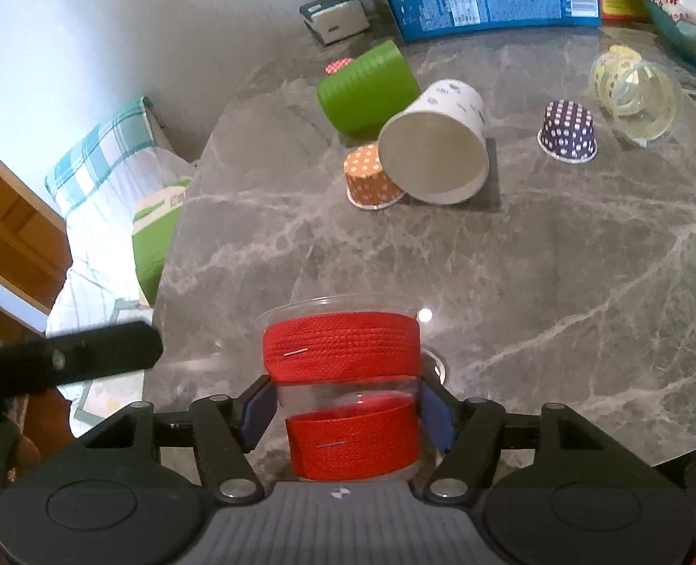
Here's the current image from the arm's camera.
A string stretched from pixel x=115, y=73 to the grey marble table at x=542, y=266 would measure 892 mm.
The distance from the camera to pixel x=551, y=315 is 169 mm.
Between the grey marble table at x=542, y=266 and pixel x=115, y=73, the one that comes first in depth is the grey marble table at x=542, y=266.
